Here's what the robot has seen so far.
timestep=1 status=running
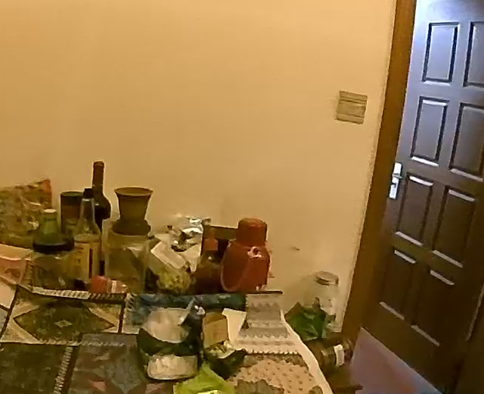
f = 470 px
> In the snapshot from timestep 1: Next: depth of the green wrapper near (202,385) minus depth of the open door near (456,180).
My estimate is -51.0 in.
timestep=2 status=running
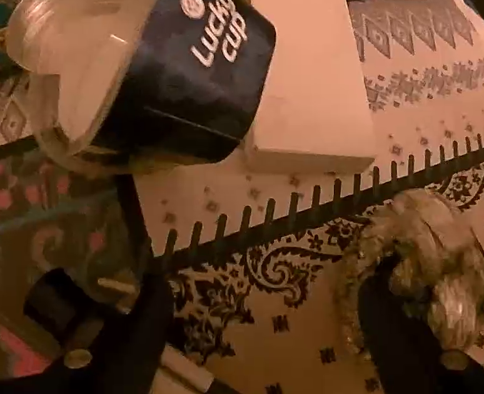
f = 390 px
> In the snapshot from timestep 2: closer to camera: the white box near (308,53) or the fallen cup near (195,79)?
The fallen cup is nearer the lens.
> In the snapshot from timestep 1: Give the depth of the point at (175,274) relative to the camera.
I'd estimate 39.8 in.
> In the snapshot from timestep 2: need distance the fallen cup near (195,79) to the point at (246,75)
0.7 in or so.
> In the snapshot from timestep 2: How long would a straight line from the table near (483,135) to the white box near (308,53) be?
It comes to 4.0 in.
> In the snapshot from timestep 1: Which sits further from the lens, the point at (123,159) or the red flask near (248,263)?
That's the point at (123,159).
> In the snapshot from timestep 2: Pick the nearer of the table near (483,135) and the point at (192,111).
The point at (192,111) is closest.
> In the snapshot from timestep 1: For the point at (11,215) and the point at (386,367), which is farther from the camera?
The point at (386,367) is deeper.
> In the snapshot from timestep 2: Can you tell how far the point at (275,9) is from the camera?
Looks like 6.3 in.
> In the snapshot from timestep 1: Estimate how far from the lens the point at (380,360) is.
Somewhere near 84.9 in.
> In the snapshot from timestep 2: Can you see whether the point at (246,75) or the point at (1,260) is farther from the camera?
the point at (1,260)
